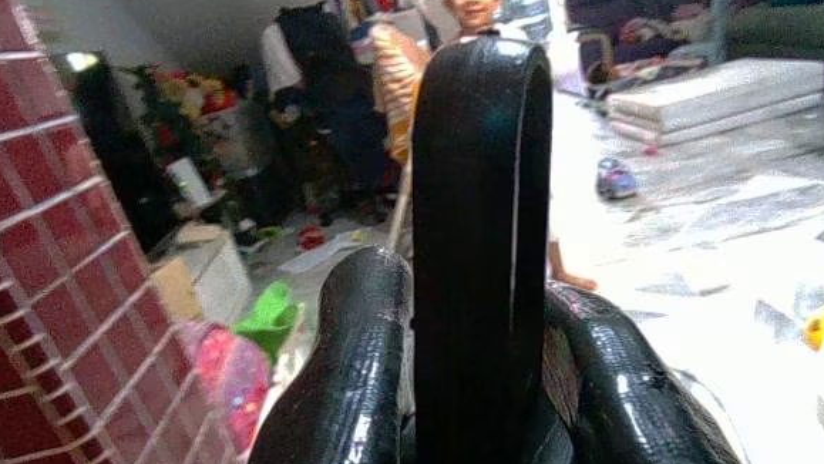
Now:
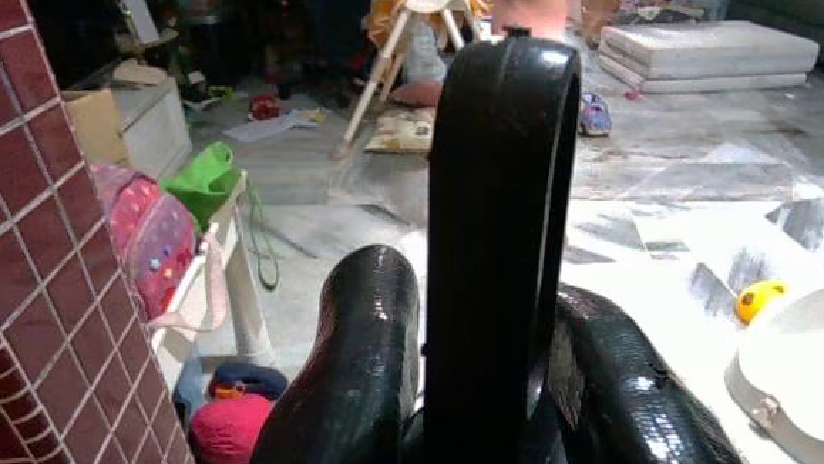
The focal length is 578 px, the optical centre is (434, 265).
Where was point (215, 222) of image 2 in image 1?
[283, 354]
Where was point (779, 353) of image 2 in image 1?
out of view
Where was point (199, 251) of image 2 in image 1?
[273, 382]
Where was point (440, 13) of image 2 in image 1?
hidden
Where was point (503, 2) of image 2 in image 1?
hidden
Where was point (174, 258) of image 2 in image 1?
[252, 393]
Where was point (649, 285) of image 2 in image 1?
[710, 331]
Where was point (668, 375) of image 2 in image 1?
on the gripper
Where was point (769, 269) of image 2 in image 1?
out of view
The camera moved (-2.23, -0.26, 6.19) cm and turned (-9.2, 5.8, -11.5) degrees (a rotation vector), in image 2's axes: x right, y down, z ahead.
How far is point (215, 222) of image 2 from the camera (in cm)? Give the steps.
Match in image 1: (283, 354)
Lens distortion: small
Corrected for the turn = (283, 354) rotated by (9.2, -5.8, 11.5) degrees = (214, 224)
Shift in y = 224 - 222 = 2 px, too small to triangulate
Depth ≈ 92.0 cm
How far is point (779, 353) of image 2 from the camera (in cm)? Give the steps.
Match in image 1: out of view, so can't triangulate
Depth ≈ 110.3 cm
